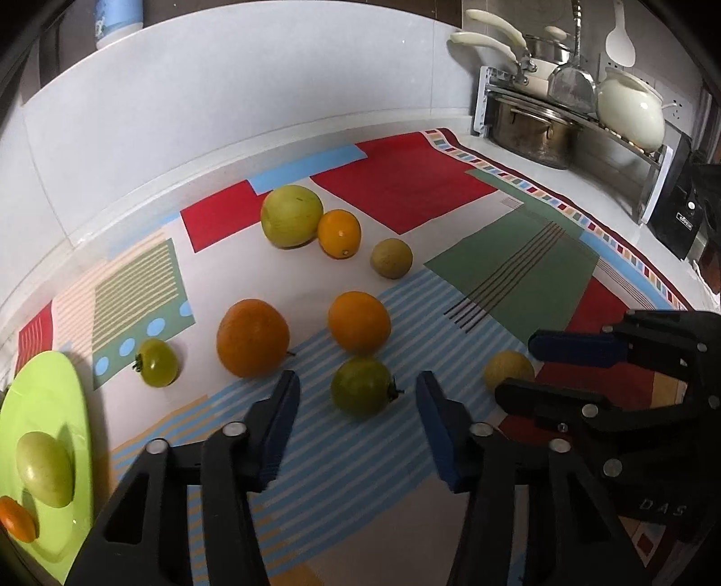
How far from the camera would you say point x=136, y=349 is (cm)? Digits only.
15.4
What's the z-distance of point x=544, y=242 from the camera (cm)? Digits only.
22.3
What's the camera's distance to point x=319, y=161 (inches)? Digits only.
12.5
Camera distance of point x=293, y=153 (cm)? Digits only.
30.7
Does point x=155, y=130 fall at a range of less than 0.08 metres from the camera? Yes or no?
no
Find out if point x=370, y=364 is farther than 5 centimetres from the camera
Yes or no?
yes
